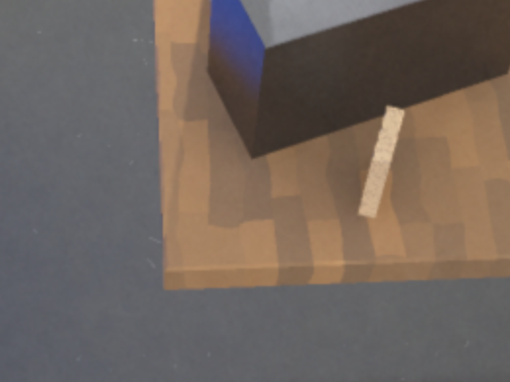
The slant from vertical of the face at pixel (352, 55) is 0°.
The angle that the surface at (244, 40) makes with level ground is 90°.
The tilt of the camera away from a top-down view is 31°.
